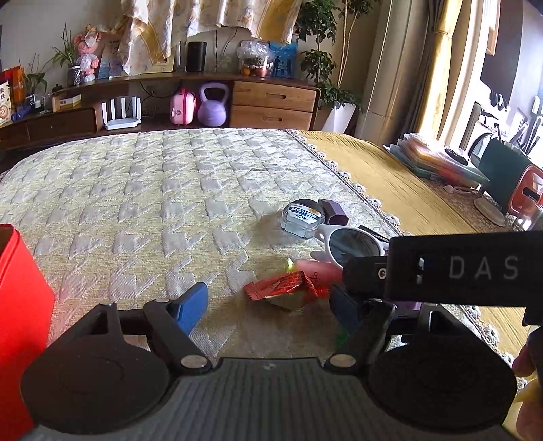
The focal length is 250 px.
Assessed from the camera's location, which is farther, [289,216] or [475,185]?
[475,185]

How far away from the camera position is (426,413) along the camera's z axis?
35mm

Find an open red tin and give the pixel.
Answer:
[20, 305]

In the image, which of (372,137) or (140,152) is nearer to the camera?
(140,152)

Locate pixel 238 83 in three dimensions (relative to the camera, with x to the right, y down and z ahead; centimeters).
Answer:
(-17.2, -80.1, 126.5)

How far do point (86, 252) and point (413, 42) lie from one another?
1.874 m

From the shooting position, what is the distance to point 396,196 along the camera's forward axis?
0.327m

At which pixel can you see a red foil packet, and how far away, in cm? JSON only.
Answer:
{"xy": [285, 290], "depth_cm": 15.8}

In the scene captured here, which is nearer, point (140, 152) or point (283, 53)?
point (140, 152)

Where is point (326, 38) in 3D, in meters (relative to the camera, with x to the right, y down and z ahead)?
(0.377, -1.213, 1.288)

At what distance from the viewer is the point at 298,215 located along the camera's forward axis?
0.733 ft

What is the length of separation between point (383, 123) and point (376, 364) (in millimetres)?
1765

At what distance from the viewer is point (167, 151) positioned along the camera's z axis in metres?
0.327

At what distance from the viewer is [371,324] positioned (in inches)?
3.10

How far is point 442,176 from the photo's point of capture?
0.421m

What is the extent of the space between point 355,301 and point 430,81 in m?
1.652

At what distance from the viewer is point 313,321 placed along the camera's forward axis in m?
0.158

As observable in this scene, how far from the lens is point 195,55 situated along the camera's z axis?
4.256 feet

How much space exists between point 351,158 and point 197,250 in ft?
1.062

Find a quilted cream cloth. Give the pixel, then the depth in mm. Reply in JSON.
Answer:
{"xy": [153, 190], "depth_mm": 249}
